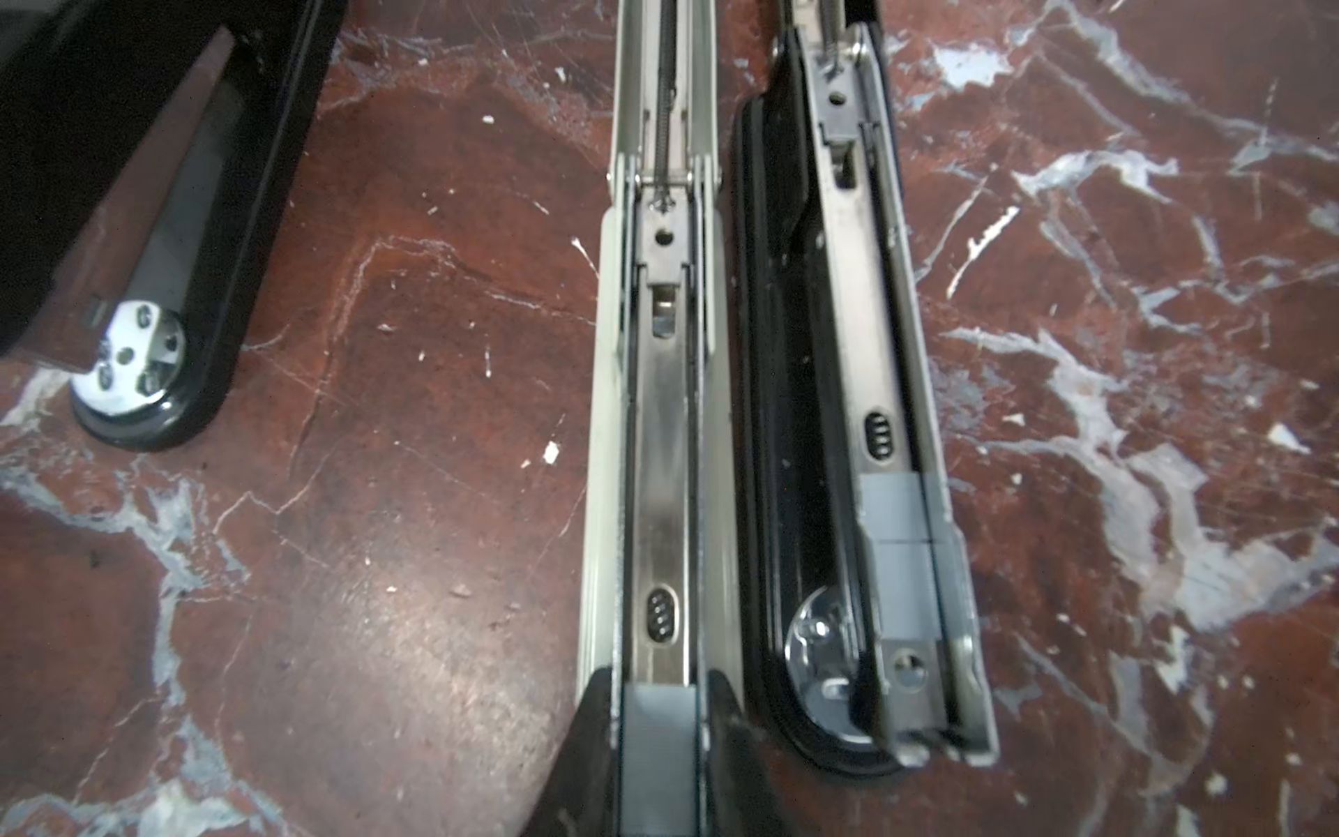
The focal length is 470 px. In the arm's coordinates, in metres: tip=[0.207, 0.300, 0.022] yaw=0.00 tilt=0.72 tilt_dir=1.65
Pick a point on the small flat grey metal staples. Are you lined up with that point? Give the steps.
Small flat grey metal staples: at (895, 536)
Going straight down, the gripper lands at: (646, 690)
Offset right in the image ≈ 0.045 m
Offset up in the image ≈ 0.027 m
Image right, in the arm's axes = (cos(yaw), sin(yaw)) = (cos(0.00), sin(0.00)) = (1.000, 0.000)
Image up, in the arm's axes = (-sin(yaw), cos(yaw)) = (0.000, 1.000)
Move = offset right * image right + offset up * image up = 0.045 * (1.000, 0.000) + 0.027 * (0.000, 1.000) = (0.045, 0.027) m
Target = tip + move = (0.207, 0.300) + (0.045, 0.027) = (0.252, 0.327) m
Length of the move = sqrt(0.045^2 + 0.027^2) = 0.052 m
Lined up (within 0.02 m)? 0.052 >= 0.02, so no
